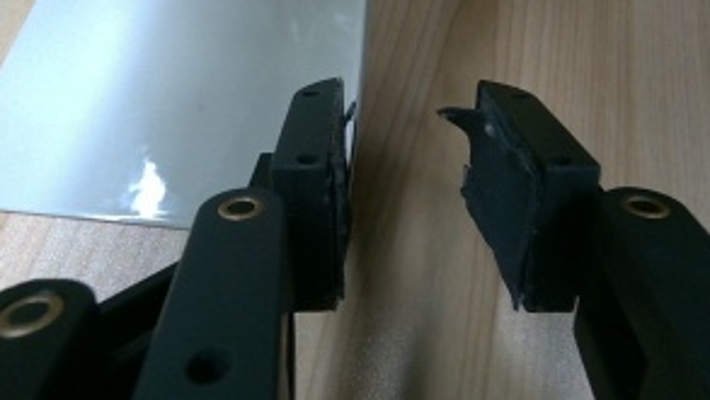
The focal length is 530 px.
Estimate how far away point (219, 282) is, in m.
0.054
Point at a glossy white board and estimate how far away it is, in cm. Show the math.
Position in the image: (199, 13)
Opposite edges: (27, 20), (361, 45)
Span in the image = √((361 − 27)² + (45 − 20)²) = 335 px
Real span ≈ 8.3 cm
Distance = focal length × real span ÷ span in the image = 530 × 8.3 ÷ 335 = 13.1 cm
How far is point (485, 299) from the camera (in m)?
0.101
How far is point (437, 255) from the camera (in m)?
0.105
